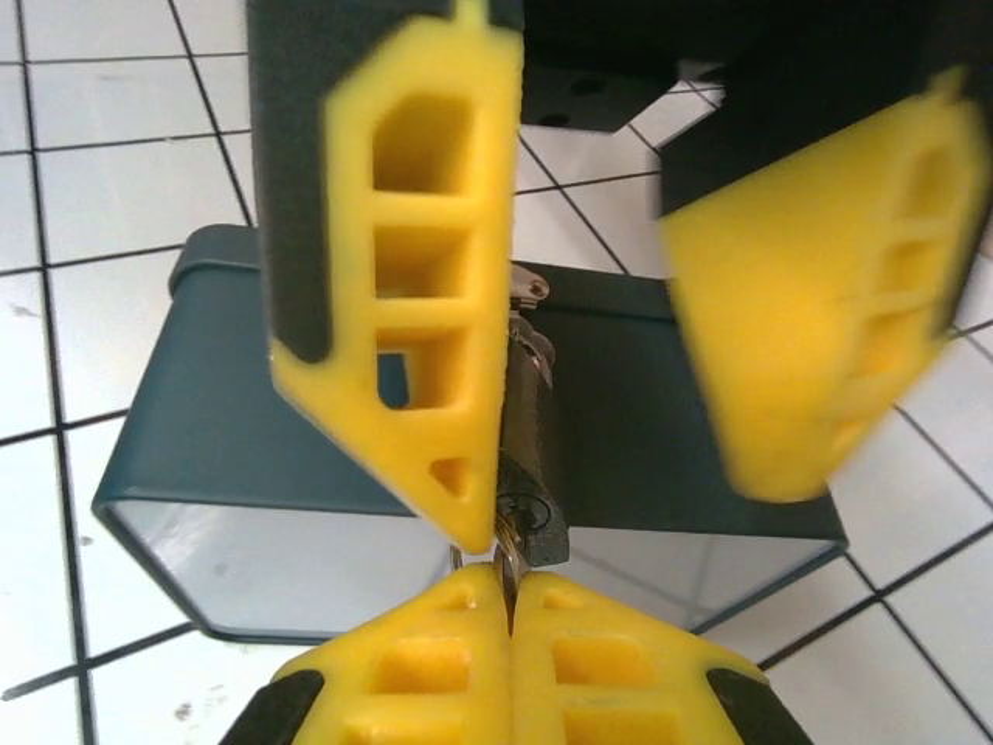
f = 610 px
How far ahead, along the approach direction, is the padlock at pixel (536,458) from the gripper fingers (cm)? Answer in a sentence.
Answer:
Along where the gripper points, the separation between its tips and the padlock at pixel (536,458) is 1.8 cm.
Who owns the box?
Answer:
The photo can't tell me that.
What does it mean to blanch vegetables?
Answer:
Boil briefly, then cool in ice water.
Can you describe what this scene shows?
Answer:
Yellow gripper fingers with black supports reach over a dark teal box with a pale front. A metal padlock hangs from a latch on the box, with thin metal rings near its lower end. The surface around it is covered in white tiles with dark grout lines.
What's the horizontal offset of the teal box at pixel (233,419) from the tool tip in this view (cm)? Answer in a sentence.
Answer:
In the left-right direction, the teal box at pixel (233,419) is displaced from the claw by 5.9 cm left.
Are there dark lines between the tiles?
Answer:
Yes, dark grout lines run between the tiles.
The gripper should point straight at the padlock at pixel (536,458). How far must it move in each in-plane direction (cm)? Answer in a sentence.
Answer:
You point straight at the padlock at pixel (536,458) after moving 0.5 cm right and 1.5 cm up.
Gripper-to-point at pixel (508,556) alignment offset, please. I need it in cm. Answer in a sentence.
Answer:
For a straight-on approach to the point at pixel (508,556), shift the end effector 0.0 cm left and 0.8 cm up.
